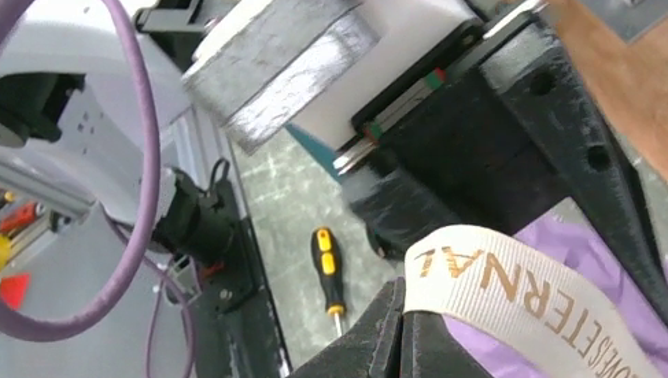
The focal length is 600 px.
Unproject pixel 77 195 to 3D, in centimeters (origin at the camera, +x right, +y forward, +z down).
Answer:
(-40.8, 103.7, 1.2)

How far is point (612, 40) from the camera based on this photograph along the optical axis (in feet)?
1.85

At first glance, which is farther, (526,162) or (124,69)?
(124,69)

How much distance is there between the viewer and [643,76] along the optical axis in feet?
1.72

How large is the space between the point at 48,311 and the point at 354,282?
0.57 m

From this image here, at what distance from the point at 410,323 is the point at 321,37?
6.7cm

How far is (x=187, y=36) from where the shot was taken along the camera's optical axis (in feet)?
0.90

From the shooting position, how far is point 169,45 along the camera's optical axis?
0.29 m

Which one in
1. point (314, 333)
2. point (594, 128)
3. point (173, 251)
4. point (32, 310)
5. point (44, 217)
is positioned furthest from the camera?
point (44, 217)

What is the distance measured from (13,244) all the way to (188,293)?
515 millimetres

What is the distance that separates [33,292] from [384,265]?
0.66 m

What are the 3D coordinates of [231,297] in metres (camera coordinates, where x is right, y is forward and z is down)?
(-0.119, 0.729, 0.130)

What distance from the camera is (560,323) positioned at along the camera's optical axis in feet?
0.43

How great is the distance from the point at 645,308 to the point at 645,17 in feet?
1.01

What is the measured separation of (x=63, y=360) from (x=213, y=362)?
0.30 metres

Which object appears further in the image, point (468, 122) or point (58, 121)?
point (58, 121)

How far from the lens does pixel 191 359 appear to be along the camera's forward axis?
728 mm

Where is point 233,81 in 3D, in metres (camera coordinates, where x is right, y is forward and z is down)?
(-0.022, 0.143, -0.024)

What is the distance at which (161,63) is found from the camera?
309 mm

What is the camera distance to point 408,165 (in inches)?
7.48

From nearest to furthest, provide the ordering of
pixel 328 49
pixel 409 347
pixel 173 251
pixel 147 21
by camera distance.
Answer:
pixel 409 347
pixel 328 49
pixel 147 21
pixel 173 251

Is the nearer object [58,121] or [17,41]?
[17,41]

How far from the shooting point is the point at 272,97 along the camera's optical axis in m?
0.15
